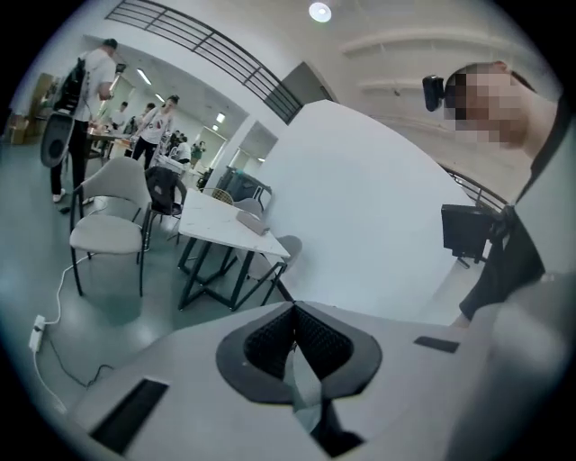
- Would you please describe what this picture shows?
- A wide-angle view over a gripper shows a bright indoor room with chairs, tables, several people in the background, and a person with a blurred face wearing a head-mounted device on the right.
- How far is the surface at 174,297 from me, looking through this camera?
- 0.81 m.
- Which of the surface at 171,212 and the surface at 209,177 is at the greater distance from the camera?
- The surface at 209,177.
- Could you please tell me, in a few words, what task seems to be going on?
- Unclear; the gripper is holding nothing obvious
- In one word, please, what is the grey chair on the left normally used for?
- Sitting
- Tell me: the table located at 213,217 or the surface at 383,134, which is nearer the camera?
- The table located at 213,217.
- How far is the surface at 181,204 from where the picture was taken?
- 1.24 m.
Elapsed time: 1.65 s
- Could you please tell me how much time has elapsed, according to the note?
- The elapsed time is 1.65 s.
